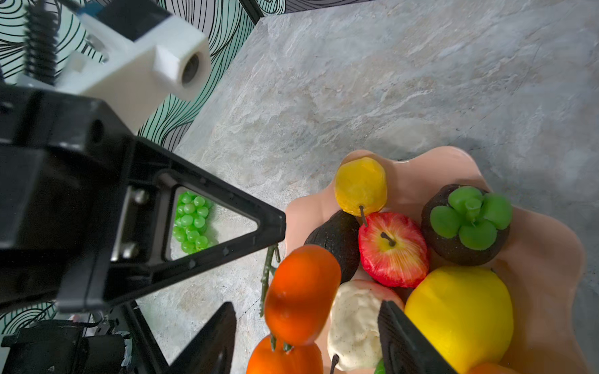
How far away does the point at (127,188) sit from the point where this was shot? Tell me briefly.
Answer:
Roughly 9.3 cm from the viewpoint.
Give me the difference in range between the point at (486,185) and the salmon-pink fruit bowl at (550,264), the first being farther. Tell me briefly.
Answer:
3.8 cm, approximately.
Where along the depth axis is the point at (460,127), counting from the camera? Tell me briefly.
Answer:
Looks like 27.5 cm.
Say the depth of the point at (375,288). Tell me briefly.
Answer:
I'd estimate 20.4 cm.
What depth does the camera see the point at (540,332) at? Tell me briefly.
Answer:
The depth is 15.3 cm.
